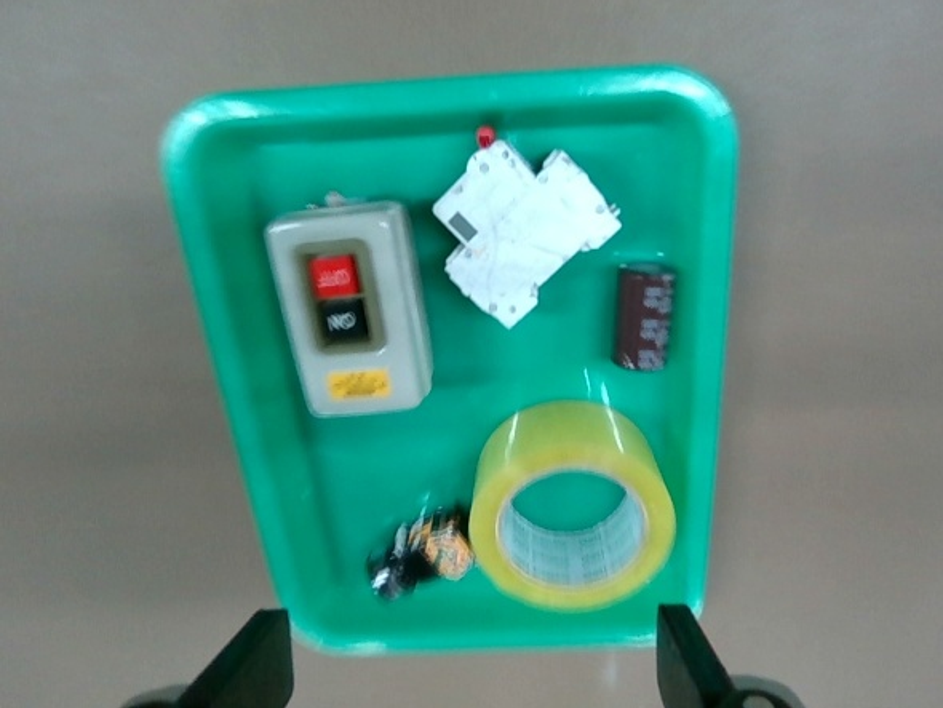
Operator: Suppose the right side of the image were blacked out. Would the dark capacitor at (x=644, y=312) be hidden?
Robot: Yes
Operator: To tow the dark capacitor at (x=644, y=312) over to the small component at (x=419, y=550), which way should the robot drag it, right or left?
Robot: Left
